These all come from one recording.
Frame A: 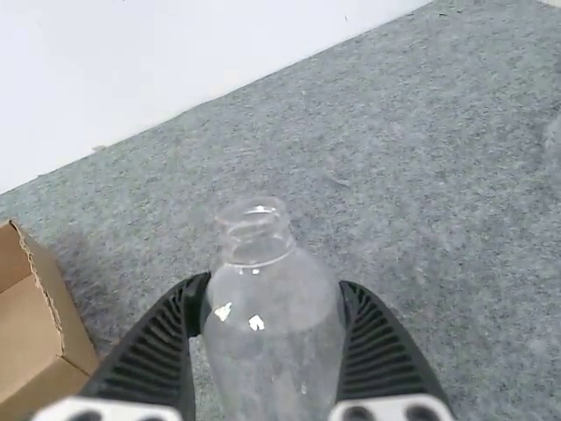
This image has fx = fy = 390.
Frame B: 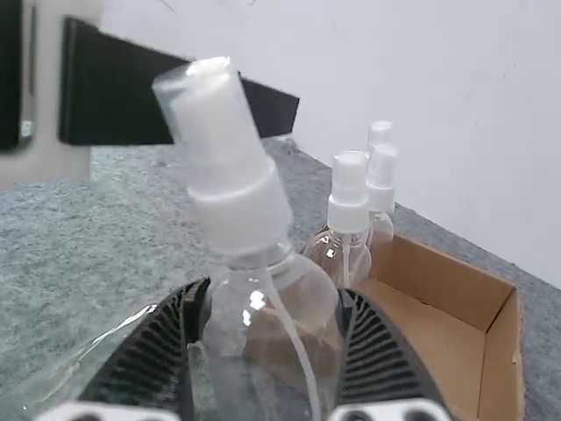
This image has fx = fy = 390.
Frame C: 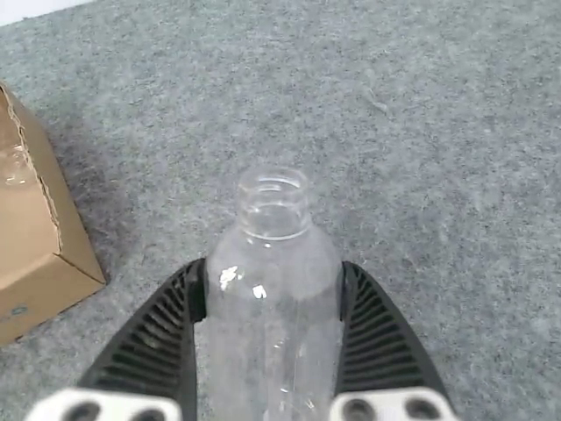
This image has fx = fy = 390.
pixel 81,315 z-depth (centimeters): 24.7
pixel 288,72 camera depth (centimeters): 33.1
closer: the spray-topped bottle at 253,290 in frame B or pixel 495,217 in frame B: spray-topped bottle at 253,290 in frame B
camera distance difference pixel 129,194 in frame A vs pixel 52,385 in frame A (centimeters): 15.0
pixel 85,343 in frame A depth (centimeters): 26.7
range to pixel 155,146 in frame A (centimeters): 42.8
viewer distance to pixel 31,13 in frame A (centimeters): 35.5
